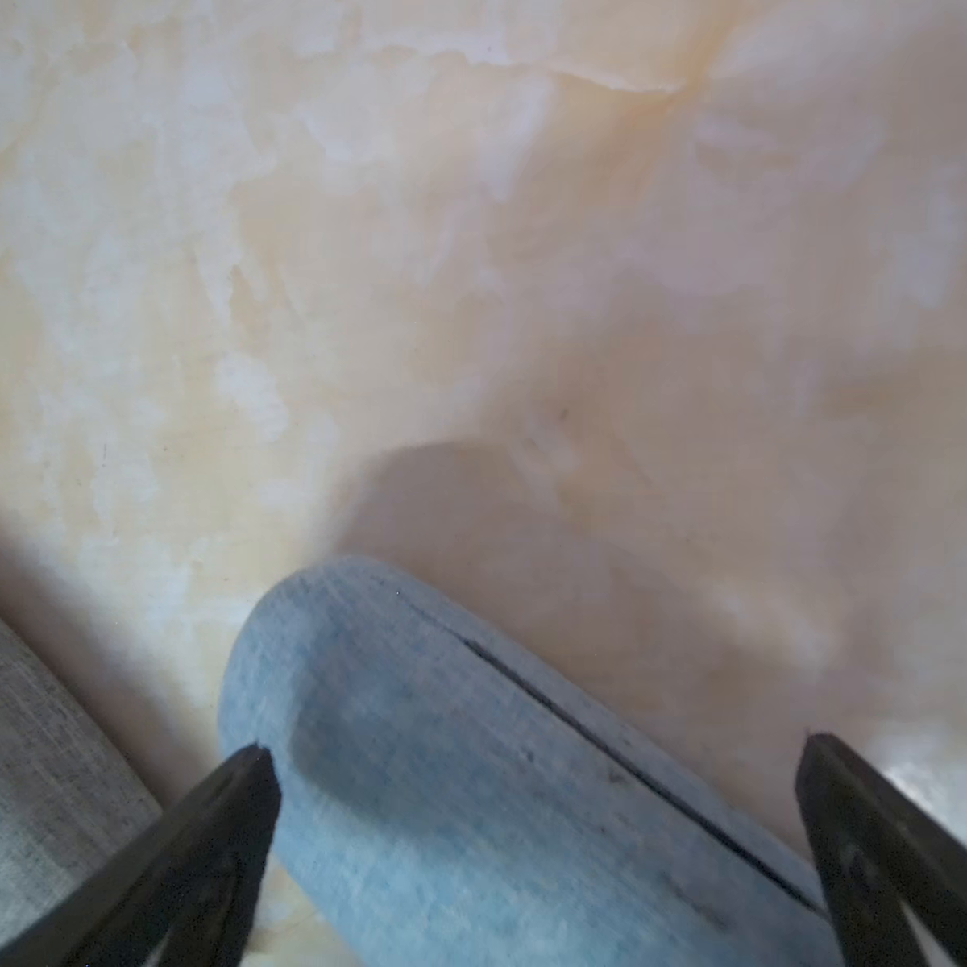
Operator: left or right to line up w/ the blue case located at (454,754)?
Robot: left
